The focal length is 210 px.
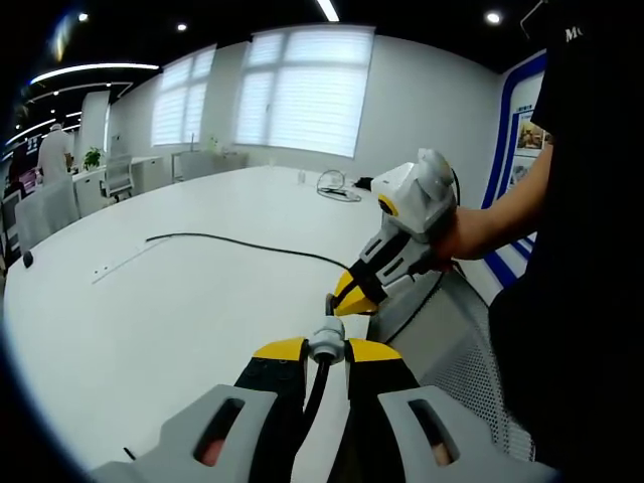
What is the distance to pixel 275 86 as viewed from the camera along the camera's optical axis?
7.152 ft

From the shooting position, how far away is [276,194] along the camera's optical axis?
104.7 cm

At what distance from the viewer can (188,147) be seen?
2899 millimetres

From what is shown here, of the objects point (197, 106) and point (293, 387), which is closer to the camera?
point (293, 387)

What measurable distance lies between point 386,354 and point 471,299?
0.21 meters

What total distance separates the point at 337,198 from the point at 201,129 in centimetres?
308.2

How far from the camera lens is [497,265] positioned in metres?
1.40

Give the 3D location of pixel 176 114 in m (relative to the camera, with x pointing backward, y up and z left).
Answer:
(-2.711, 2.443, 2.789)

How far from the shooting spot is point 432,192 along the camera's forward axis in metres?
0.17

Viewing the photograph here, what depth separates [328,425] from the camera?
0.626ft

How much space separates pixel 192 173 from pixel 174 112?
3.00m

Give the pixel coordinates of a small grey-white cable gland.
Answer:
[326, 341]

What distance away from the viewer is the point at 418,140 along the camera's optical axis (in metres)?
1.96

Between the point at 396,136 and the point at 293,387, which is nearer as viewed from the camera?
the point at 293,387

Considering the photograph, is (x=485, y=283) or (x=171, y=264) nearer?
(x=171, y=264)

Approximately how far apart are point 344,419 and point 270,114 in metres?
2.98

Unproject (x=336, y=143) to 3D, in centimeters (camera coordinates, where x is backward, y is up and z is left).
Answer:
(-229.9, 117.8, -14.1)

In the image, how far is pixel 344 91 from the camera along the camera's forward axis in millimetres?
2006
